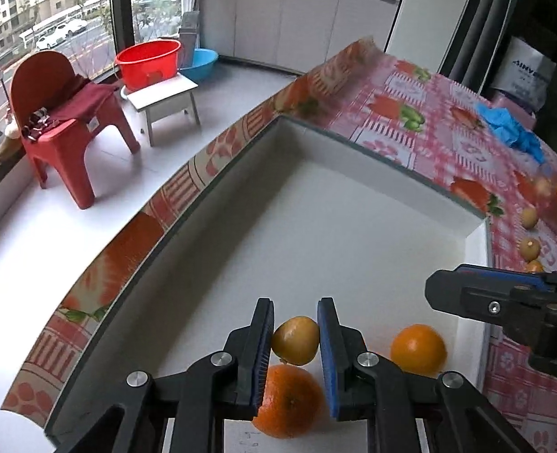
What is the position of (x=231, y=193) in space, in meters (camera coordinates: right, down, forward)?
(-0.035, -0.025, 0.205)

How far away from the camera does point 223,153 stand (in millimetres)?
209

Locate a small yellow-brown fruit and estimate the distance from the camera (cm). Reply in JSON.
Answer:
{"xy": [295, 340], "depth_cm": 10.6}

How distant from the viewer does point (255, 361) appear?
0.267 feet

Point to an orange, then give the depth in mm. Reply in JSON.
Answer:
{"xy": [288, 404], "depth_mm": 105}

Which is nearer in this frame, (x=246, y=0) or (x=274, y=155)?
(x=274, y=155)

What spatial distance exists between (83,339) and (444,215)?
0.293 meters

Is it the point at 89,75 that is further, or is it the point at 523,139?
the point at 89,75

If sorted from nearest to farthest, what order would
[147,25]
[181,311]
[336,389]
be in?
1. [336,389]
2. [181,311]
3. [147,25]

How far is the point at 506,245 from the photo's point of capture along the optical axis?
0.732ft

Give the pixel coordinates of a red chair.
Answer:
(64, 125)

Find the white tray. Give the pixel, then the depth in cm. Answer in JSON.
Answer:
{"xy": [338, 215], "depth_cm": 21.5}

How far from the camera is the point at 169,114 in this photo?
1073 mm

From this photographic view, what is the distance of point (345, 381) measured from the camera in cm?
7.2

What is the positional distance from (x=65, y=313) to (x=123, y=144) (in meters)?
1.188

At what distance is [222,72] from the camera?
1.500m

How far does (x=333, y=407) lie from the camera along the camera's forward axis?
0.219 feet

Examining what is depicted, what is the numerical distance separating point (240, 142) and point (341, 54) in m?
0.285

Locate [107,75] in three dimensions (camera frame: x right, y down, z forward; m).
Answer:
(-0.927, -0.807, 1.116)

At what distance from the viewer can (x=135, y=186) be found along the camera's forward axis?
0.942 metres

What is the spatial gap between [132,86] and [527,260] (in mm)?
1503
